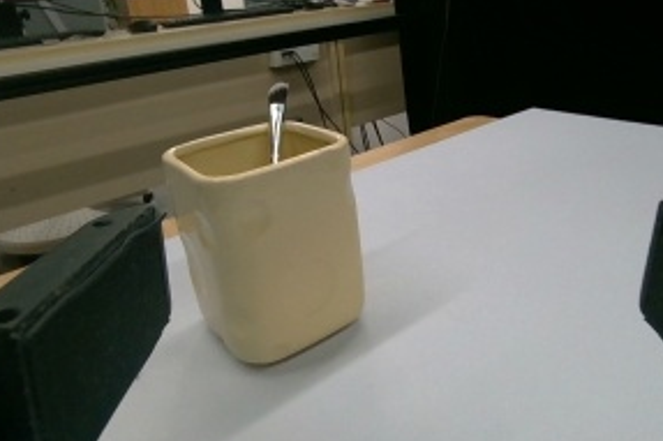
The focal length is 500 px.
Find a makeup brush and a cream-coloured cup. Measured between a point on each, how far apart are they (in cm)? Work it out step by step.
Makeup brush: pixel (278, 91), depth ≈ 30.2 cm
Cream-coloured cup: pixel (264, 215), depth ≈ 23.0 cm
Offset across the image ≈ 7.2 cm
Depth offset = 30.2 - 23.0 = 7.2 cm
Distance = √(offset across the image² + depth offset²) = √(7.2² + 7.2²) = 10.2 cm
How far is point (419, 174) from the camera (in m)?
0.511
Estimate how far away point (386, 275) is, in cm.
33.6
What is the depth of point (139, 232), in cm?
8.4
